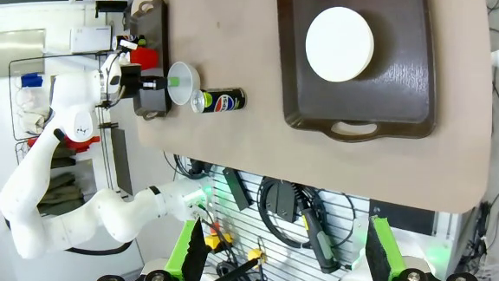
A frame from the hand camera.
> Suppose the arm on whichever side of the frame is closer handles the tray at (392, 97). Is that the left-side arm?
no
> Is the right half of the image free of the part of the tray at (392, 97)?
no
